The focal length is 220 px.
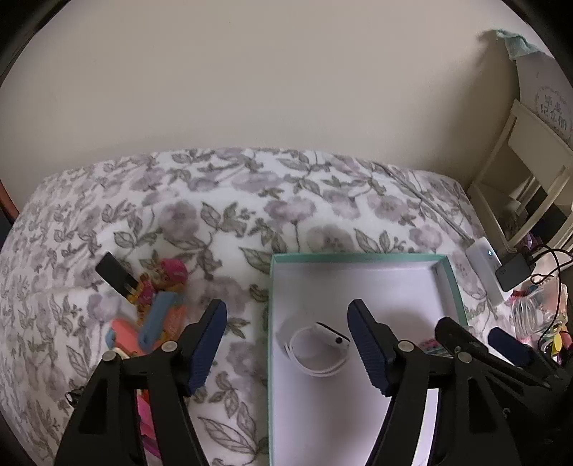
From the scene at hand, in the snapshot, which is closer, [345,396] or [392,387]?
[392,387]

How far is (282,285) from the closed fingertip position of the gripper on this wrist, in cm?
10.4

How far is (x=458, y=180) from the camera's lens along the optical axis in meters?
0.41

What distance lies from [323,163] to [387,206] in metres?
0.13

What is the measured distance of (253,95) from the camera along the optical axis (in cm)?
31.6

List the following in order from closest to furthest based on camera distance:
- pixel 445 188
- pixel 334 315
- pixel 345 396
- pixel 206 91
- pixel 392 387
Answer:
pixel 392 387 → pixel 345 396 → pixel 334 315 → pixel 206 91 → pixel 445 188

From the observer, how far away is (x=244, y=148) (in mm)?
382

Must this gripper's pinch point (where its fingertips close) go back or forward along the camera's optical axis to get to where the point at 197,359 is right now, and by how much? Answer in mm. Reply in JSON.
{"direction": "back", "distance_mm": 58}

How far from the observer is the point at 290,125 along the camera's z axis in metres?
0.36

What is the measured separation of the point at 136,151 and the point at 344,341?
0.54 meters

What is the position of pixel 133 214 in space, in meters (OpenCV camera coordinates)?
(-0.239, -0.050, 0.284)

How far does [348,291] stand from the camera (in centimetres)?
23.2

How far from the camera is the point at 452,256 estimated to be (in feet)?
0.89

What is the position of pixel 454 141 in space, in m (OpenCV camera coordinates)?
(0.374, -0.232, 0.338)

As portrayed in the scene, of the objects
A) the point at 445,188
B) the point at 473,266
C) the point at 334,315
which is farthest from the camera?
the point at 445,188

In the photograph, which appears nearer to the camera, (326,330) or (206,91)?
(326,330)

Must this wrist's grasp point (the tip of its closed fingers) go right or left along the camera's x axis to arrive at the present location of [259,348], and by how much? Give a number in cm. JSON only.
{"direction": "left", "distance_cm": 2.6}

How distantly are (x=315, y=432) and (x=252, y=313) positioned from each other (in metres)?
0.14

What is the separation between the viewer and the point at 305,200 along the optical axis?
1.011 feet

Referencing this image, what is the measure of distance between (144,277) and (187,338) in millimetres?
182

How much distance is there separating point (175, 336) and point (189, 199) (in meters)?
0.20

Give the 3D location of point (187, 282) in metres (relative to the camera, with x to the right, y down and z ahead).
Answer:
(-0.112, 0.041, 0.231)

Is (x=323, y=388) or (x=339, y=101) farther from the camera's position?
(x=339, y=101)

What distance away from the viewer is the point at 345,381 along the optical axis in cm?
17.9

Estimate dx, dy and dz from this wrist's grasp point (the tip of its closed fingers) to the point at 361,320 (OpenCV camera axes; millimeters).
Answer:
(36, 0, -36)

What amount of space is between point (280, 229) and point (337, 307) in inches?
4.68

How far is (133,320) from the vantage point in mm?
198
